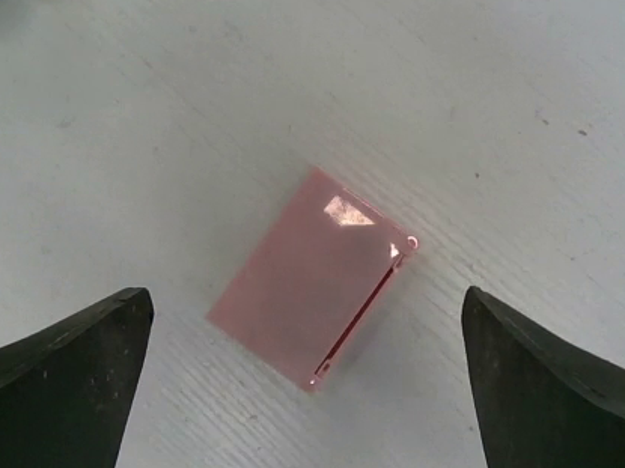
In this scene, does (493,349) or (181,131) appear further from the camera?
(181,131)

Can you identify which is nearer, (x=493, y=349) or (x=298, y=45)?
(x=493, y=349)

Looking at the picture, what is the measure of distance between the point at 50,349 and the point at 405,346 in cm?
15.8

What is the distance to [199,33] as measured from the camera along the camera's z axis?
0.244m

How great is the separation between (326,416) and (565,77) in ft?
0.545

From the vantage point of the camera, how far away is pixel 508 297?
0.760 feet

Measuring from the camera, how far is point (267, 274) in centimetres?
23.2

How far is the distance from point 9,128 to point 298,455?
0.180 metres

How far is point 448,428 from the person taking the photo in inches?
9.10

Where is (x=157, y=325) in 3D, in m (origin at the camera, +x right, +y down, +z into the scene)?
(-0.063, 0.037, 0.241)

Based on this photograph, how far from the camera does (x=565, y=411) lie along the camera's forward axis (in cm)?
8.7

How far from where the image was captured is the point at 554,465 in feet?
0.297

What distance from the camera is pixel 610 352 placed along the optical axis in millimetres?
228

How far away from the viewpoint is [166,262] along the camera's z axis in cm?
24.1

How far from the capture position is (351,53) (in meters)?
0.239

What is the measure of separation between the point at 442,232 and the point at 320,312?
0.058m

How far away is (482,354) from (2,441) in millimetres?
97

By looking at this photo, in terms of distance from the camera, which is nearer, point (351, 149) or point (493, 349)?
point (493, 349)

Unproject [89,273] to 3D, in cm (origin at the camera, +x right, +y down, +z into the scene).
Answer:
(-9.1, 1.6, 24.4)

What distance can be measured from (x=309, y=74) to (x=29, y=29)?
0.391 ft

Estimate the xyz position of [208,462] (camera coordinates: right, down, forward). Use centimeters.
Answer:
(-4.2, 9.2, 23.7)
